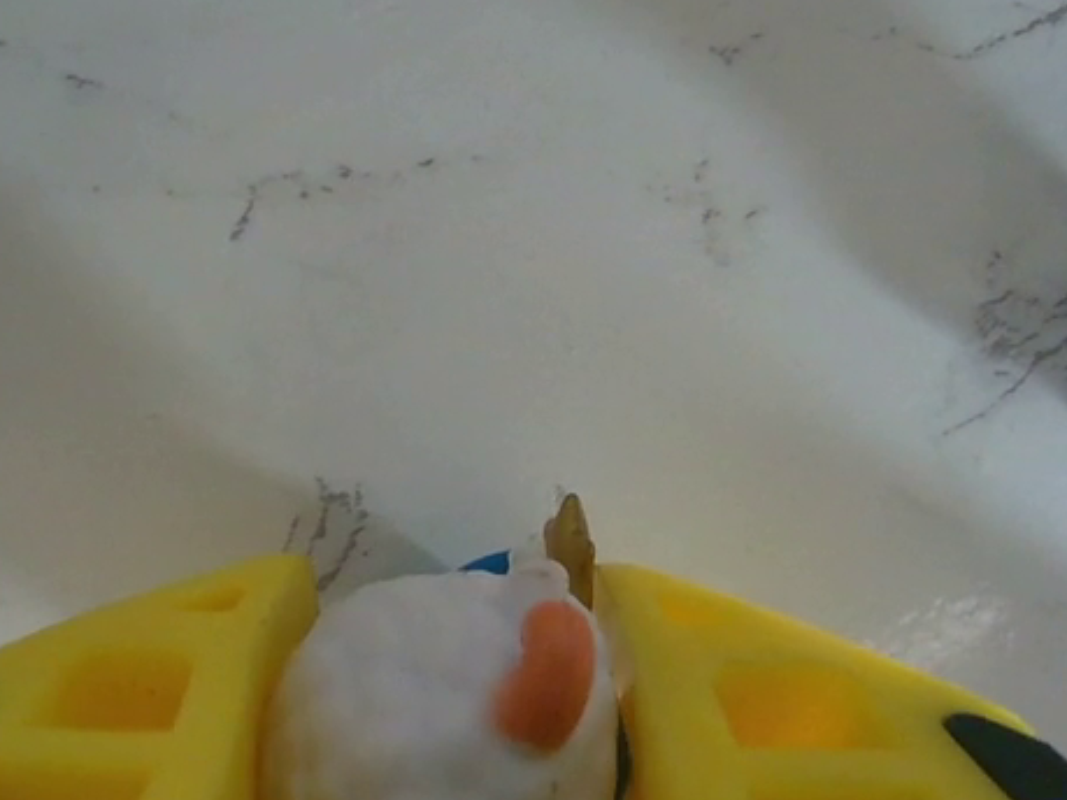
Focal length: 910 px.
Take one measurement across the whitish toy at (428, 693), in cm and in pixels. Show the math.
Real size: about 2.7 cm
Edges: (277, 693), (617, 693)
Size in the image = 617 - 277 = 340 px
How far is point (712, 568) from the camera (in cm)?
10.6
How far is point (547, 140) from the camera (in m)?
0.104
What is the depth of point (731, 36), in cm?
10.7
